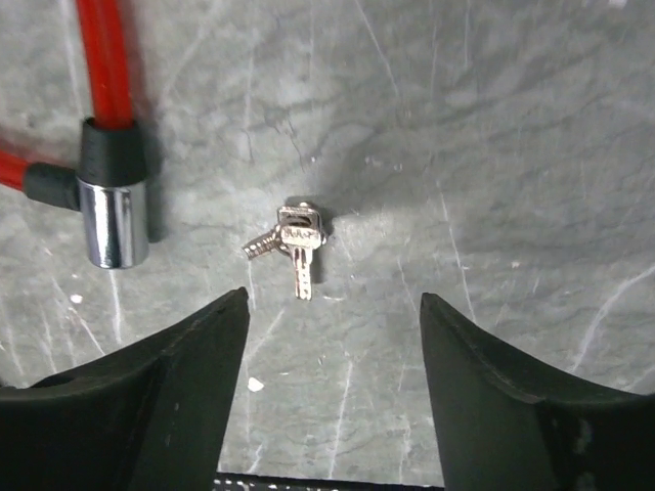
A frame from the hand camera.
Q1. Depth estimate for the point at <194, 35>, please. Measure in meters. Answer in a sentence.
A1. From the look of it, the point at <194, 35> is 0.157 m from the camera.

Q2. depth from camera for the point at <191, 260>
Measure in meters. Answer in a sentence.
A2. Along the camera's viewing axis, the point at <191, 260> is 0.206 m out.

Q3. How much distance lies between the point at <260, 74> and the point at <194, 35>, point to point in meters? Answer in a sentence.
A3. The real-world distance between the point at <260, 74> and the point at <194, 35> is approximately 0.027 m.

